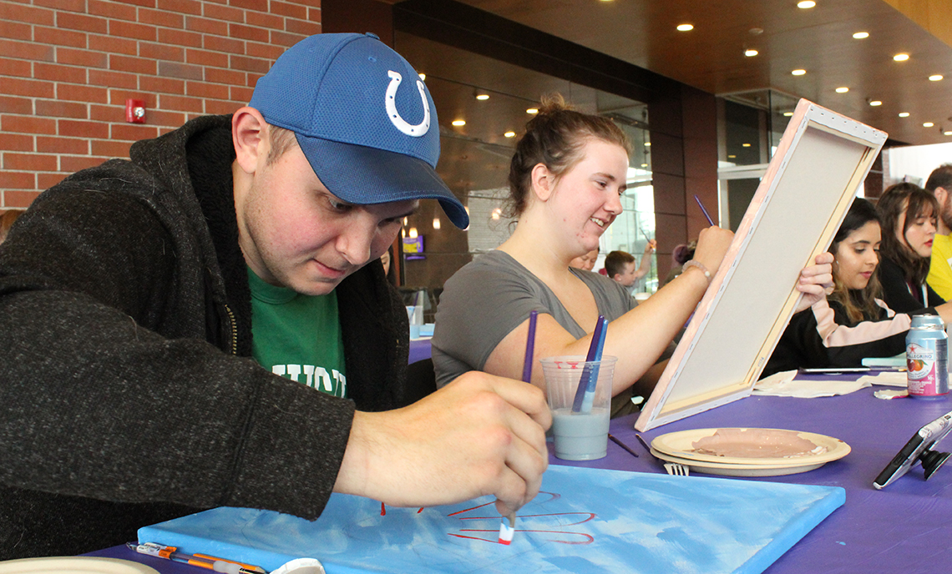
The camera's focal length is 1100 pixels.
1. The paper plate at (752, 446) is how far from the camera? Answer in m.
1.200
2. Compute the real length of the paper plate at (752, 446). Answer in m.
0.212
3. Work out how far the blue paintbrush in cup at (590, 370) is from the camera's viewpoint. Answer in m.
1.211
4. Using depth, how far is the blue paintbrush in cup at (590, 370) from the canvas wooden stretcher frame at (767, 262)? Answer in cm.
40.3
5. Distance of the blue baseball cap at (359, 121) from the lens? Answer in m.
1.050
